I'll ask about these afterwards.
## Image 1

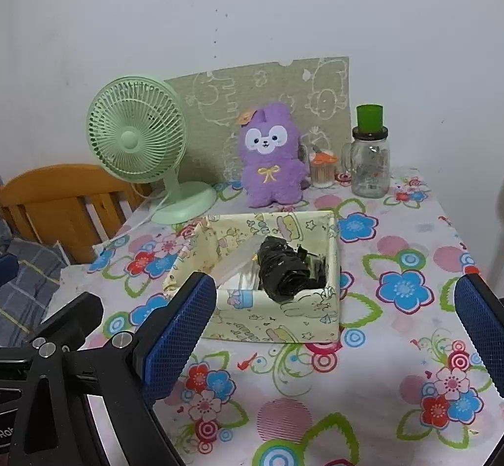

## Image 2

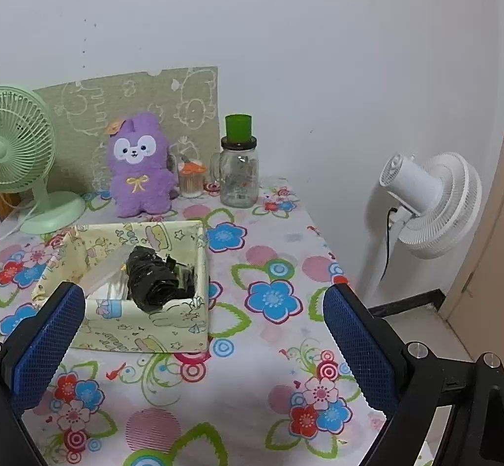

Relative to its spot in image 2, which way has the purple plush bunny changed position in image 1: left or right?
right

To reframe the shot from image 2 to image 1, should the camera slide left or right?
left

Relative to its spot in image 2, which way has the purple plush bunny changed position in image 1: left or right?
right

